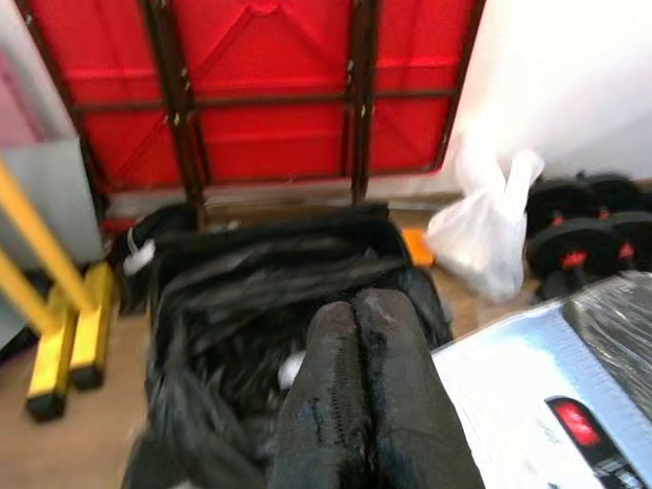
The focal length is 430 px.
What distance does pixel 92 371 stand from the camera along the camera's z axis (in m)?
0.912

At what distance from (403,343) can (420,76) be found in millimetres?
986

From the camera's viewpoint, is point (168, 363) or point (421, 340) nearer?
point (421, 340)

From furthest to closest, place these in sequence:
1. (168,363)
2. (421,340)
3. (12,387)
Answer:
1. (12,387)
2. (168,363)
3. (421,340)

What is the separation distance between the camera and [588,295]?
391mm

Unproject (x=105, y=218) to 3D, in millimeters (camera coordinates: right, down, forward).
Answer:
(-613, -71, 1186)

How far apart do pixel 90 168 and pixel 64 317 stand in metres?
0.349

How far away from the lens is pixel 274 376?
2.759ft

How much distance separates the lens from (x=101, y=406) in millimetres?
917

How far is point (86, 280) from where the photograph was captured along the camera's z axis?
106.5cm

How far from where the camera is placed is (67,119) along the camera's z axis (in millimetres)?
970

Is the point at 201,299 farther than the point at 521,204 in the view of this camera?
No

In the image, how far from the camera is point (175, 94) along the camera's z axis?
851 mm

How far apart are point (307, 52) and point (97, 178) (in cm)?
58.7

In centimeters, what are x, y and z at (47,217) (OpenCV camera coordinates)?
(-56.1, -5.4, 86.0)

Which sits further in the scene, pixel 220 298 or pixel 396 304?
pixel 220 298

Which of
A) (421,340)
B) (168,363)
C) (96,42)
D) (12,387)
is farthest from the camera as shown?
(12,387)

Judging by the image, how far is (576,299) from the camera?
39.2cm

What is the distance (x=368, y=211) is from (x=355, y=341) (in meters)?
0.791

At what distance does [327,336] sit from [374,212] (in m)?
0.792

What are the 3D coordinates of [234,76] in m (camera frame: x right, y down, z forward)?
(-0.193, -0.356, 0.902)

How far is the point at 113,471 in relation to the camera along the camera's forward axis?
82.8cm

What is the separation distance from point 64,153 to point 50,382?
47.8 centimetres
